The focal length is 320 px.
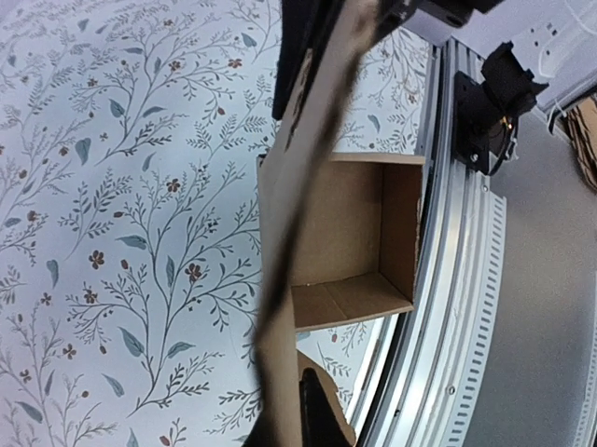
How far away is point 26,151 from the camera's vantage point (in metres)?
0.264

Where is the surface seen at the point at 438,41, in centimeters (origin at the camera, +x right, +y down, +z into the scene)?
(28.4, -35.3, 52.2)

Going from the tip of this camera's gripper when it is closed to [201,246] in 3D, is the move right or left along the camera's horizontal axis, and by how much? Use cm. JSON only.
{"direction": "left", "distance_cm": 8.8}

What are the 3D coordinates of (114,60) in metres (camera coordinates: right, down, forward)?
(-0.230, -0.201, 0.323)

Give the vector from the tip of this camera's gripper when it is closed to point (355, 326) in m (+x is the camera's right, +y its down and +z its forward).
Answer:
(0.059, 0.055, 0.209)

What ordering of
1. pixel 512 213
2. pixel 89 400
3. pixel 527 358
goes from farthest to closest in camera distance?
pixel 512 213 → pixel 527 358 → pixel 89 400

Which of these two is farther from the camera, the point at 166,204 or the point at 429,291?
the point at 429,291

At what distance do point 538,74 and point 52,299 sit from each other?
0.579 metres

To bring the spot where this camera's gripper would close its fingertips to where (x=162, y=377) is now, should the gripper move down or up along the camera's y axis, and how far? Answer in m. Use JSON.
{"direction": "down", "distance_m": 0.089}

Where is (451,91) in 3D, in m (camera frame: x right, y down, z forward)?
(0.253, -0.207, 0.449)

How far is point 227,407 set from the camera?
0.248 metres

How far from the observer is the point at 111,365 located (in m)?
0.233

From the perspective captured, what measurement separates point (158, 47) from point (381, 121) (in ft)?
1.008

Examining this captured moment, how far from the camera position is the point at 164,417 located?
0.231 meters

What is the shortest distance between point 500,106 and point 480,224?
0.172m

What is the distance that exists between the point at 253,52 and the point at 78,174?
261 mm

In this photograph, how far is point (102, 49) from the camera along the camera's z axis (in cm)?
32.4

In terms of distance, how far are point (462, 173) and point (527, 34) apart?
0.696 feet

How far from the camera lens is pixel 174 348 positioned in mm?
254

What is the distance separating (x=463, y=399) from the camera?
0.984 ft

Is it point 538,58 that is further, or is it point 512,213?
point 512,213

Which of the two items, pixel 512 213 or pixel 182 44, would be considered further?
pixel 512 213

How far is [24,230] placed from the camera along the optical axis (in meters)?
0.243

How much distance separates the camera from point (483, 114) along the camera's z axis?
1.296ft

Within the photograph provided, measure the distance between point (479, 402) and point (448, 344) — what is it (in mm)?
100

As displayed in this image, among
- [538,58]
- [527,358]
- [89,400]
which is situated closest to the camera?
[89,400]

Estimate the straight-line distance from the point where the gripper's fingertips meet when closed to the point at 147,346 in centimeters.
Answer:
21.3
